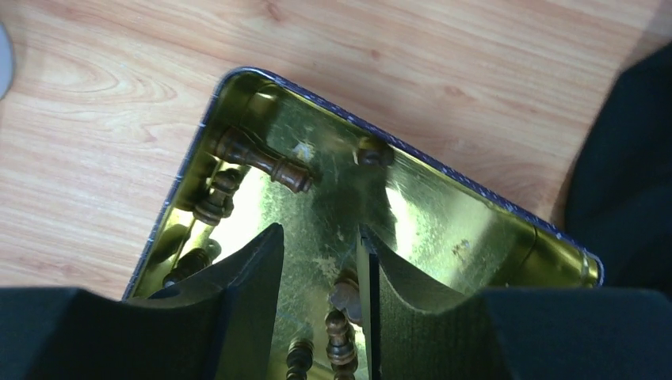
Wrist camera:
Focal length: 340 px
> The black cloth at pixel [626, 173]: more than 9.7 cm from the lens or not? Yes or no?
yes
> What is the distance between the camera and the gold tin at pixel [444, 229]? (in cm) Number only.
18.2
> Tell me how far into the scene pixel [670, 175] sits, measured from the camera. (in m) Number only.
0.153
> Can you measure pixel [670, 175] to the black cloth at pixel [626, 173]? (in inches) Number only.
0.6
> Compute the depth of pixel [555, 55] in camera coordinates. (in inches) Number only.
6.7
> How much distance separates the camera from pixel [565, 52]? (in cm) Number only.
16.9
